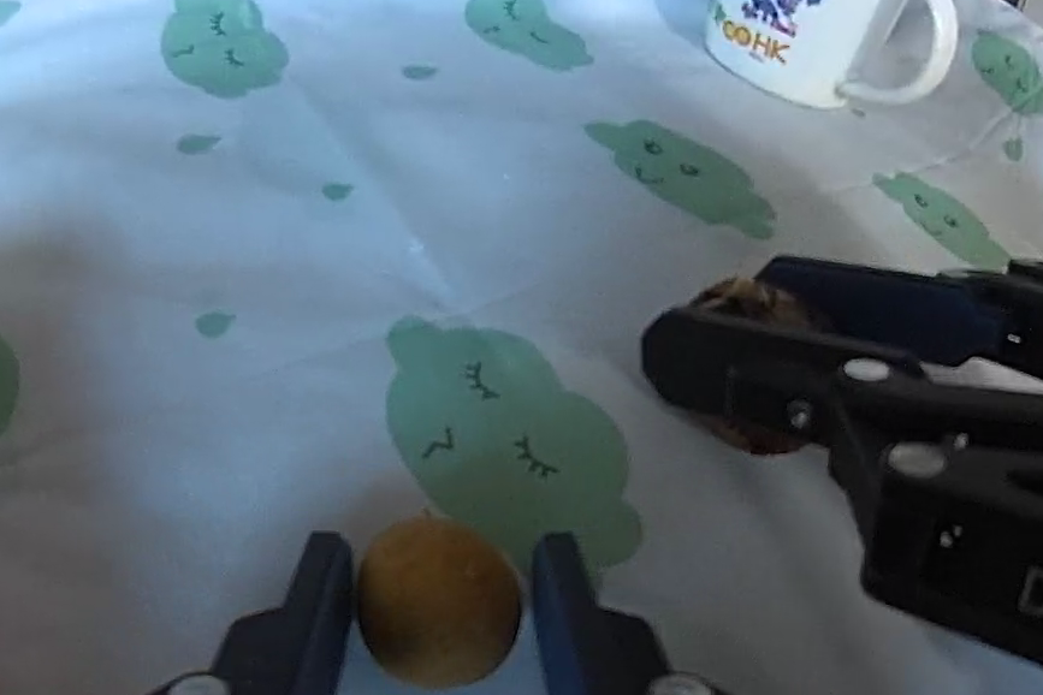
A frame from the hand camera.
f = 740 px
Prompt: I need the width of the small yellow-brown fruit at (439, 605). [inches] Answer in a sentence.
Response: The breadth of the small yellow-brown fruit at (439, 605) is about 1.0 inches.

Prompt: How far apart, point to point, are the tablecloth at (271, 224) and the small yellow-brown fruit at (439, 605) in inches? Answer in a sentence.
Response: The tablecloth at (271, 224) and the small yellow-brown fruit at (439, 605) sit about 4.6 inches from each other.

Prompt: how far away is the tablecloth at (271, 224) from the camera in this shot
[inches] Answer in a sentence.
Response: The tablecloth at (271, 224) lies at roughly 7.2 inches from the camera.

